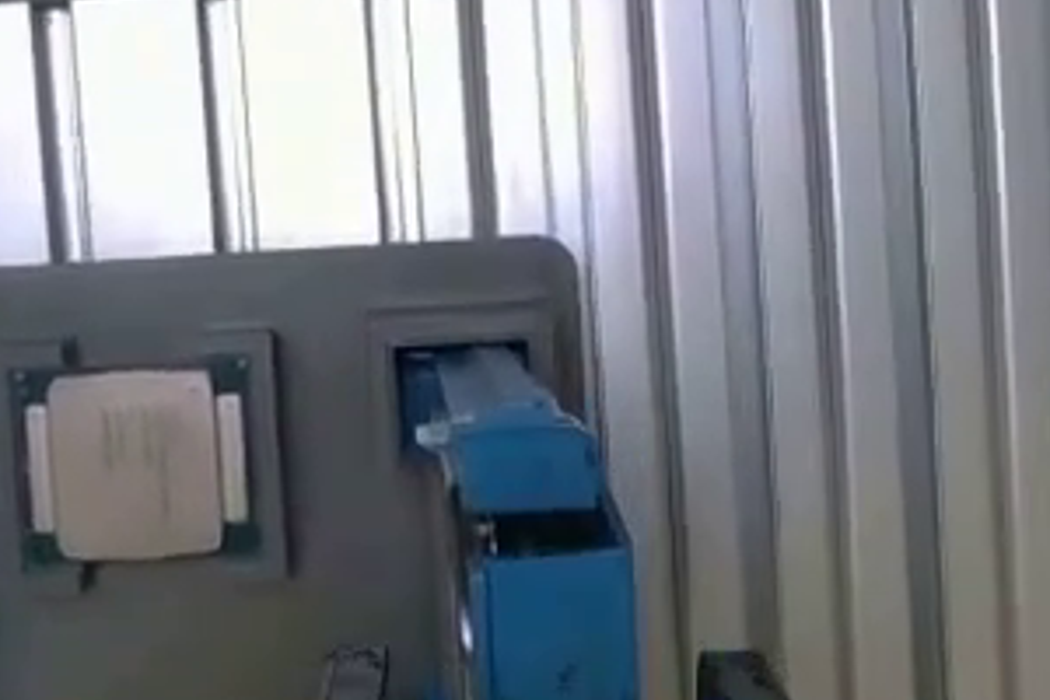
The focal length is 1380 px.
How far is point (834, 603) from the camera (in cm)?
33.0
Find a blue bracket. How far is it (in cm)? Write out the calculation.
Pixel: (551, 579)
Edges: (469, 565), (620, 531)
Apparent span = sqrt((620 - 469)^2 + (565 - 531)^2) = 155 px
Physical span ≈ 1.9 cm
Distance = focal length * physical span / apparent span = 1380 * 1.9 / 155 = 16.9 cm
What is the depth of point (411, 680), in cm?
32.1
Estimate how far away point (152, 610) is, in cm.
32.0
